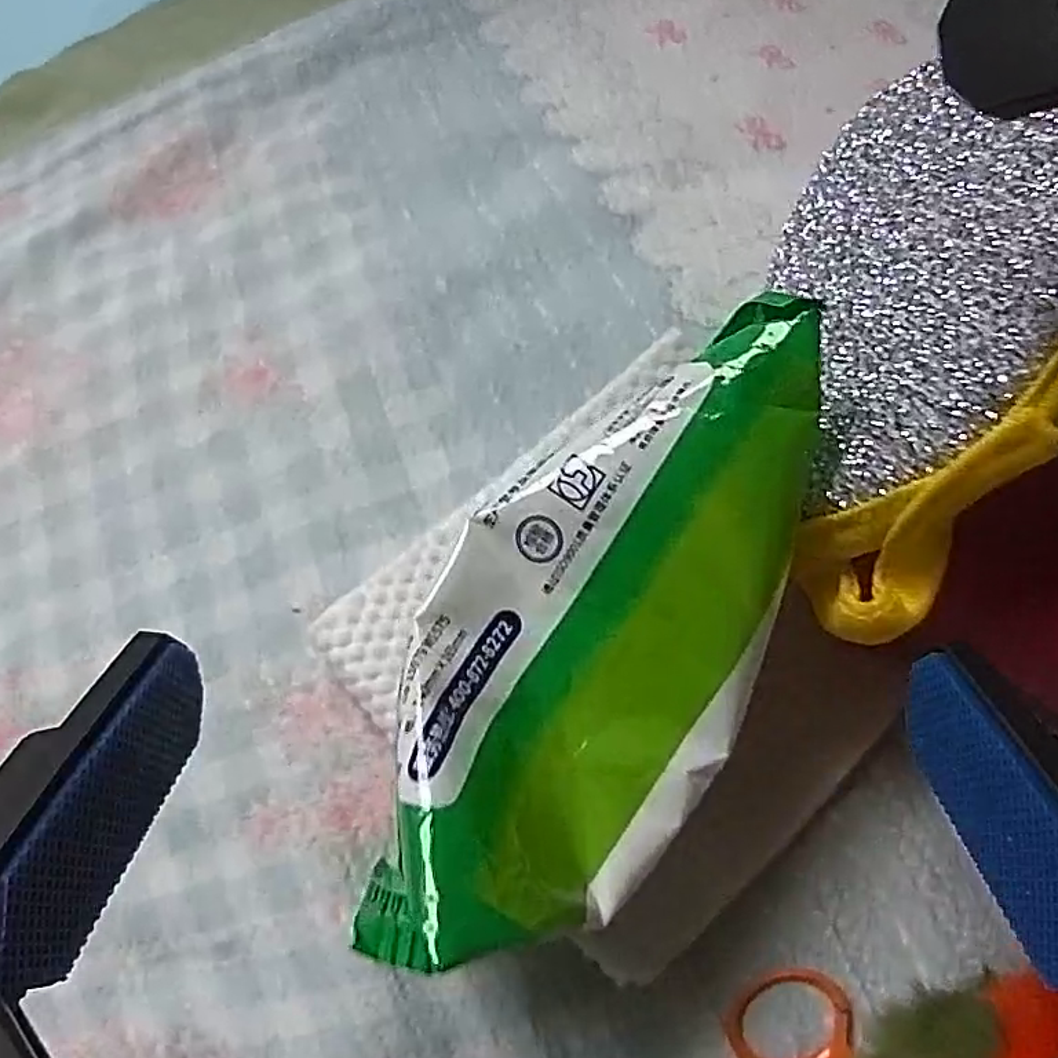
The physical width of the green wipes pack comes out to 4.5 centimeters.
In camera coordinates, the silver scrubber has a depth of 11.3 centimeters.
